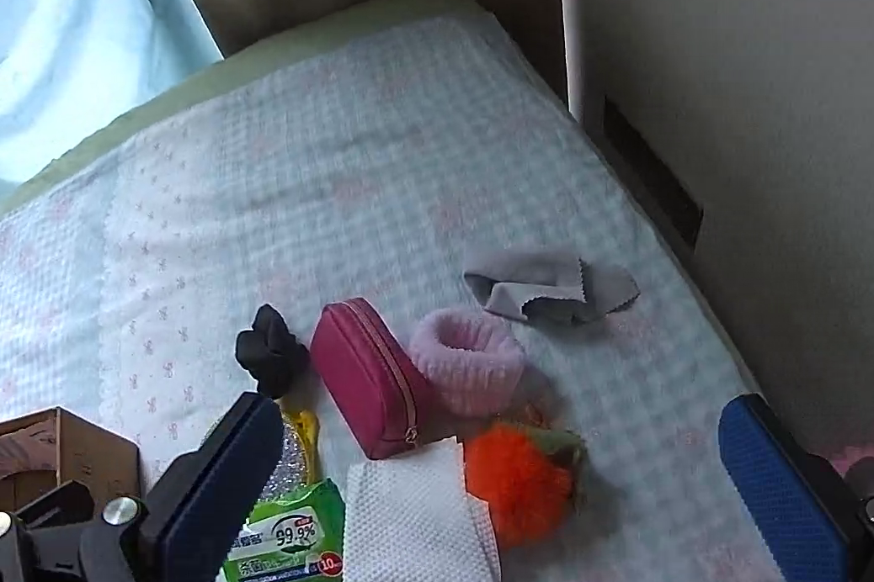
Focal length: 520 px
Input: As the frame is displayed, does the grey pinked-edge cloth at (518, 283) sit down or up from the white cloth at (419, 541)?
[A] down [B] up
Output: [B] up
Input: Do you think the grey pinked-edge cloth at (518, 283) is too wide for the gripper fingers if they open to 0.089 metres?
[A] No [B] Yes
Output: [A] No
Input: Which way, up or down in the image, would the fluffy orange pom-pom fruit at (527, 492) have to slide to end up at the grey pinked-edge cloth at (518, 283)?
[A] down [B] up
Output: [B] up
